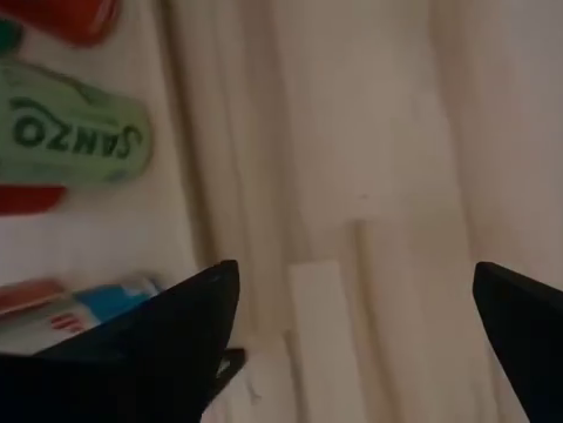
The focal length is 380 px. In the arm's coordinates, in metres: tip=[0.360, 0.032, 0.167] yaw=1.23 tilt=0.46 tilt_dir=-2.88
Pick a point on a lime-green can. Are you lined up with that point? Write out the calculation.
Lime-green can: at (43, 131)
Spot straight below the gripper: (405, 246)
Gap right in the picture: about -0.165 m
Gap up in the picture: about 0.064 m
Picture right, in the arm's axes = (cos(yaw), sin(yaw)) = (cos(1.23), sin(1.23)) = (0.334, 0.942)
Picture up, in the arm's axes = (-sin(yaw), cos(yaw)) = (-0.942, 0.334)
Move = gap right * picture right + gap up * picture up = -0.165 * (0.334, 0.942) + 0.064 * (-0.942, 0.334) = (-0.115, -0.134) m
Target = tip + move = (0.360, 0.032) + (-0.115, -0.134) = (0.245, -0.102) m
Distance to move = sqrt((-0.115)^2 + (-0.134)^2) = 0.177 m
Lined up (within 0.02 m)? 0.177 >= 0.02, so no
